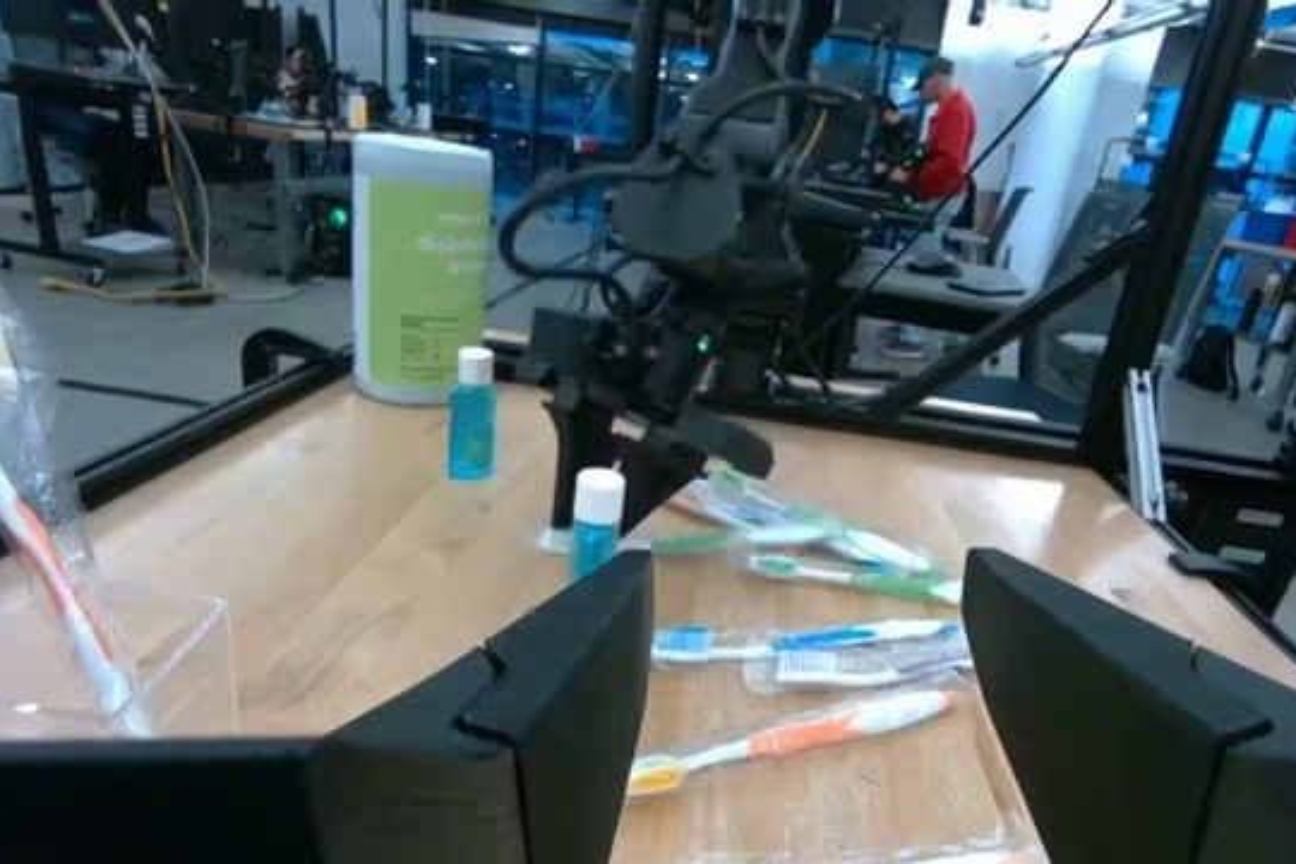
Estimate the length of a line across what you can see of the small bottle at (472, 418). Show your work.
True size ≈ 9.2 cm
Opposite edges: (472, 349), (472, 478)
Size in pixels = 478 − 349 = 129 px
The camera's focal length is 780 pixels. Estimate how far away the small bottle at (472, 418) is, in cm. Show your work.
Distance from the camera = focal length × true size / size in pixels = 780 × 9.2 / 129 = 55.6 cm
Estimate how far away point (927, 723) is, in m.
0.370
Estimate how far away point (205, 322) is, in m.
3.401
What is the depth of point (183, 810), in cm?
3.6
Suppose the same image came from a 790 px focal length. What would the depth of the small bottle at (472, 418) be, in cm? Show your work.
Distance from the camera = focal length × true size / size in pixels = 790 × 9.2 / 129 = 56.3 cm
